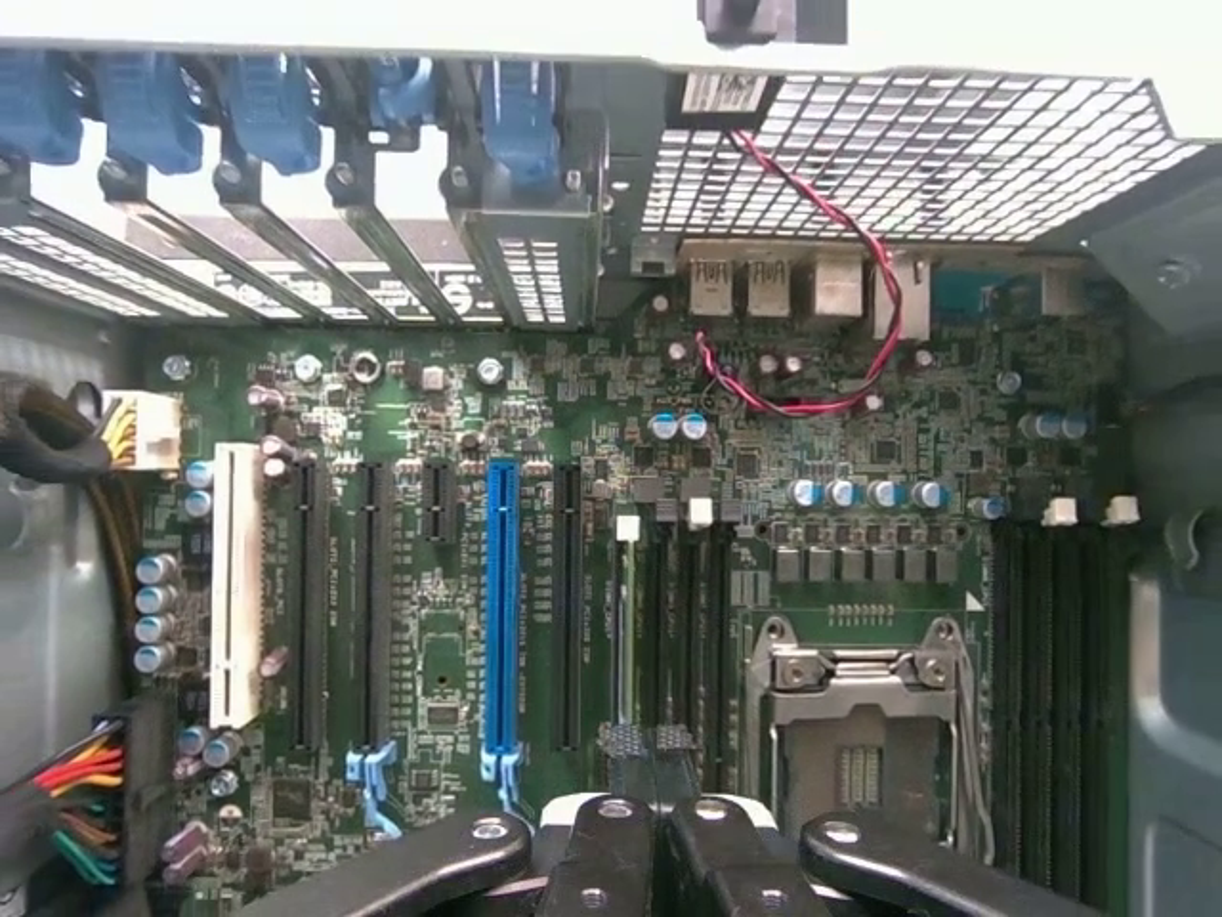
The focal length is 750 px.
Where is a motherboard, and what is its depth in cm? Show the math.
Position in the image: (541, 562)
Endpoints: (173, 619), (1085, 555)
Span in pixels = sqrt((1085 - 173)^2 + (619 - 555)^2) = 914 px
Real span: about 29.7 cm
Depth = focal length * real span / span in pixels = 750 * 29.7 / 914 = 24.4 cm
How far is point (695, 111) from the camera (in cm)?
11.4
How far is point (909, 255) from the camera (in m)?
0.22
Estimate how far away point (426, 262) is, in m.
0.17
